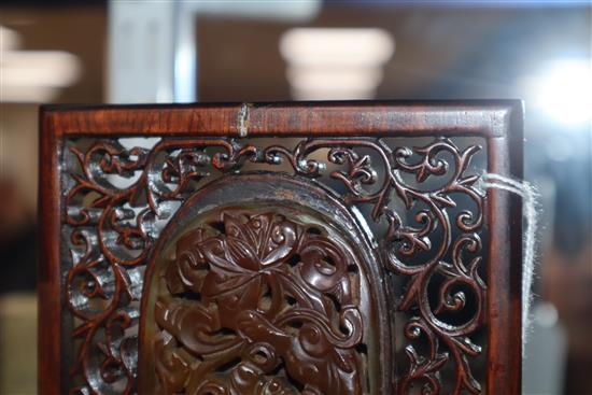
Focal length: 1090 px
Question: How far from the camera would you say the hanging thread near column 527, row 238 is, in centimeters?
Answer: 25.3 cm

